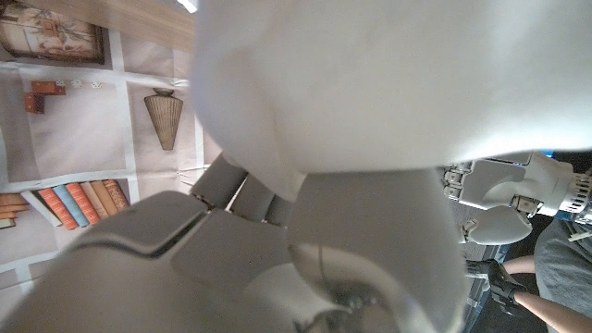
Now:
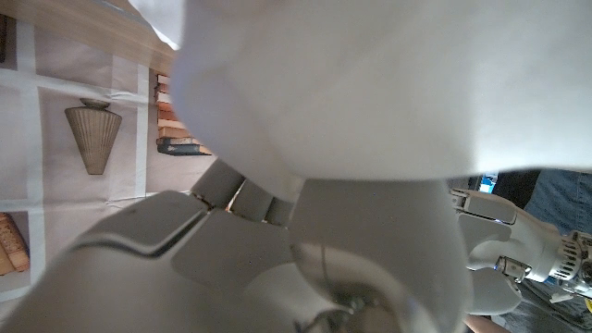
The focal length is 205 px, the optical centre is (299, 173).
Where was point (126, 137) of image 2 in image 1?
[186, 118]
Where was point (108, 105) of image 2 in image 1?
[173, 92]
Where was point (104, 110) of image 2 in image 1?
[170, 96]
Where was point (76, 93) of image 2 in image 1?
[150, 84]
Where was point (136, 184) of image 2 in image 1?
[197, 157]
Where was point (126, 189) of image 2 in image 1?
[189, 161]
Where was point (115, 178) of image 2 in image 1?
[181, 152]
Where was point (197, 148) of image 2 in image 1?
hidden
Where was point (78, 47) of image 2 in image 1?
[149, 46]
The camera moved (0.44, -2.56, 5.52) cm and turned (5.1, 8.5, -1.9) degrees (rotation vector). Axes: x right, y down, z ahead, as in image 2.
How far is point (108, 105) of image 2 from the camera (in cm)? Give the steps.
In image 1: (173, 92)
Lens distortion: small, but non-square pixels can throw off triangulation
Depth ≈ 39.9 cm
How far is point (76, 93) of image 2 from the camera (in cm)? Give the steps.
In image 1: (150, 84)
Lens distortion: small, but non-square pixels can throw off triangulation
Depth ≈ 36.9 cm
